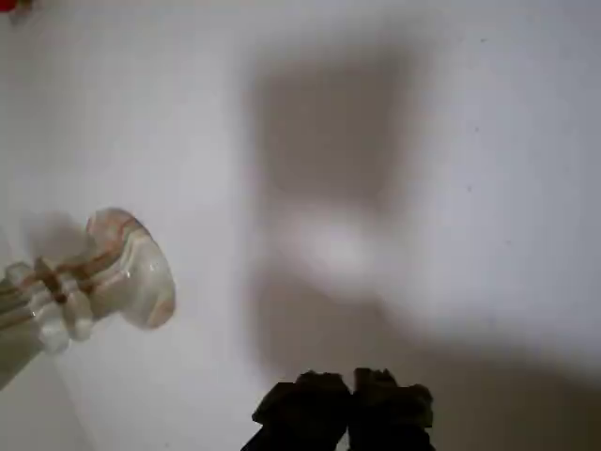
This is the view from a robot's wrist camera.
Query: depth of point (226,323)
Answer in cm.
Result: 12.1 centimeters.
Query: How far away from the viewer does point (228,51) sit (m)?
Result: 0.079 meters.
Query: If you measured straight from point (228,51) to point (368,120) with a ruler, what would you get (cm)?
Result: 3.9 centimeters.
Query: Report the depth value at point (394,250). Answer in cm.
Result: 7.2 centimeters.
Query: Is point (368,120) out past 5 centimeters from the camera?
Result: Yes.
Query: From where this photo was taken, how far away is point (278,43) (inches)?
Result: 2.8 inches.
